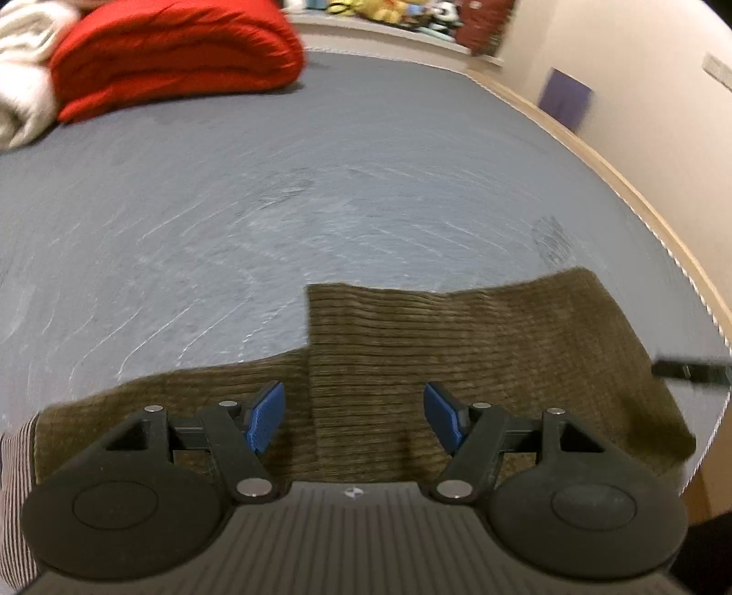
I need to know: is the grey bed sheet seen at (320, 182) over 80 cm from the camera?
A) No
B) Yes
A
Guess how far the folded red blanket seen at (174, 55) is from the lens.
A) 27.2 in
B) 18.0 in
B
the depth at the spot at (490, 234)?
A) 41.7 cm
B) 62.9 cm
A
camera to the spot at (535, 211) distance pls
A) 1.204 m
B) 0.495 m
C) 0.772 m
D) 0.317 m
B
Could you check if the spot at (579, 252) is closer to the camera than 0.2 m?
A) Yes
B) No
B
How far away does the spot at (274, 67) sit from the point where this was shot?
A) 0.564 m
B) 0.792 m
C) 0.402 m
A
